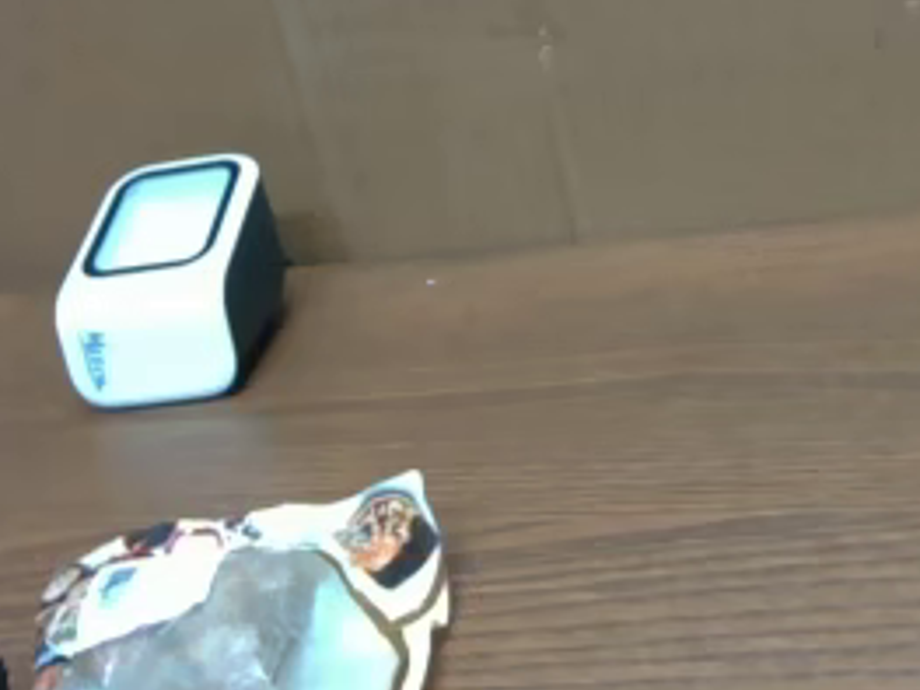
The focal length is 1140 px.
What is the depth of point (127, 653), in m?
0.358
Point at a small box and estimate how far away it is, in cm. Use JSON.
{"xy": [169, 292], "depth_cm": 54.6}
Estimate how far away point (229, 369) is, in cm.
55.7
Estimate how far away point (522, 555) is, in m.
0.411
